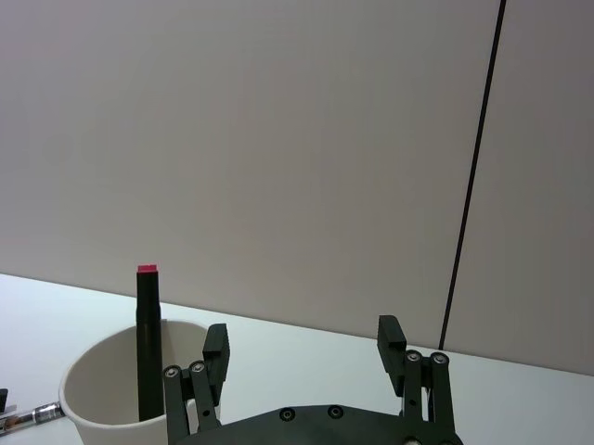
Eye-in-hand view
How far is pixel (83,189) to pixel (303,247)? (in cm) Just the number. 29.1
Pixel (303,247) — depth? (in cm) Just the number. 40.3
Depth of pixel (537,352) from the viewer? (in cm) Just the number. 36.9
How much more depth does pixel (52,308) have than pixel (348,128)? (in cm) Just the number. 12.6
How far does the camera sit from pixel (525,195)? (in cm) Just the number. 32.1
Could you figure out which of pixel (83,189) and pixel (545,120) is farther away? pixel (83,189)
